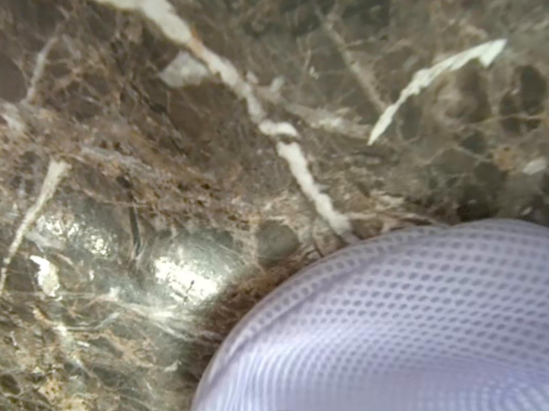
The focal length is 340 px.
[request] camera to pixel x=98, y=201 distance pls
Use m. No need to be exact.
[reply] About 0.10 metres.
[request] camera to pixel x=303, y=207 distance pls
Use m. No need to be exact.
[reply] About 0.12 metres.
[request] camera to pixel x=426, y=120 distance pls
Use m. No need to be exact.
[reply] About 0.12 metres.
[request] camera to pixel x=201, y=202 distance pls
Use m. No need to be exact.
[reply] About 0.11 metres.
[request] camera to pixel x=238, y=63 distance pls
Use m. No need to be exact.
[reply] About 0.10 metres.
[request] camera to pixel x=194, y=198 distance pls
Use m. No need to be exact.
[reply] About 0.11 metres.
